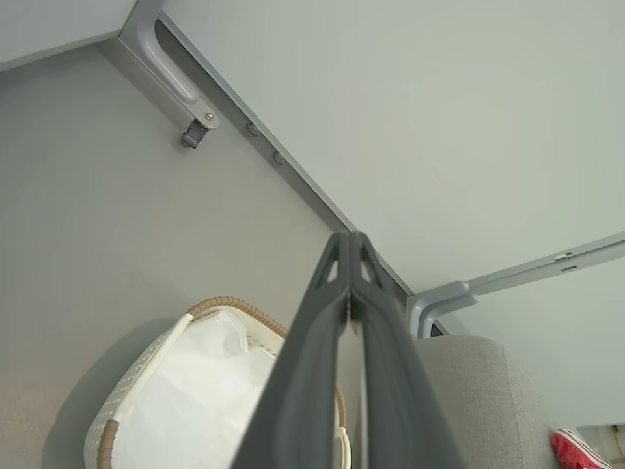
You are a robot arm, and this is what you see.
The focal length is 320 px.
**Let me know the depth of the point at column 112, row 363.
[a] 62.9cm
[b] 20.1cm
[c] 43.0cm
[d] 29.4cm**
[c]

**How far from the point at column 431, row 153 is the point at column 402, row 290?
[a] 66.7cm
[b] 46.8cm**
[b]

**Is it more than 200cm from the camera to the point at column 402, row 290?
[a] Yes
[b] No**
[b]

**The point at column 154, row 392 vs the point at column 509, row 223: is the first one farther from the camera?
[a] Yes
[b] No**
[b]

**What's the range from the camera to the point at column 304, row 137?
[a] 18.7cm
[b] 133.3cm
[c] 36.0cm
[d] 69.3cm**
[d]

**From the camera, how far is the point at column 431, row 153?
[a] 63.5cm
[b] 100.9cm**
[a]

